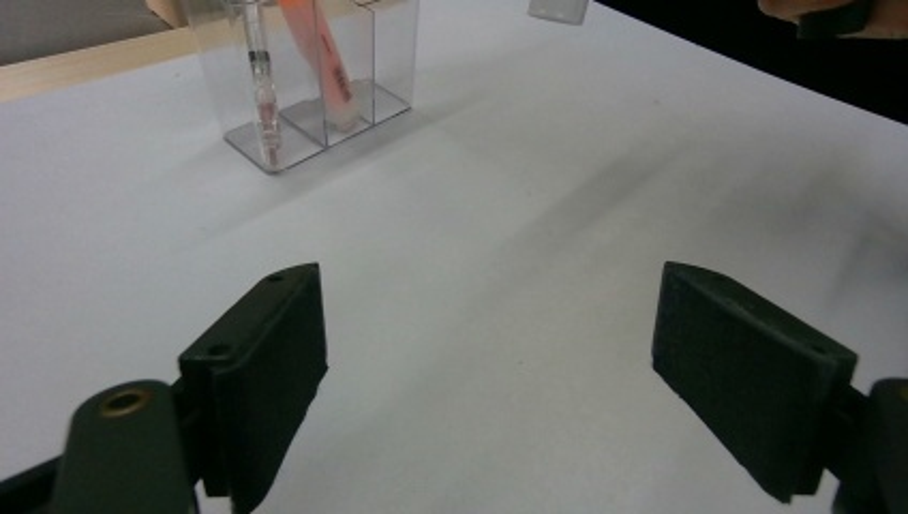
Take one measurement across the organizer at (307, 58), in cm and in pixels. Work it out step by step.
True size ≈ 13.3 cm
Opposite edges: (208, 86), (412, 86)
Size in pixels = 412 − 208 = 204 px
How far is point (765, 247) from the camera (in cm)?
29.5
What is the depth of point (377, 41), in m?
0.29
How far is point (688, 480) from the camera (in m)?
0.19
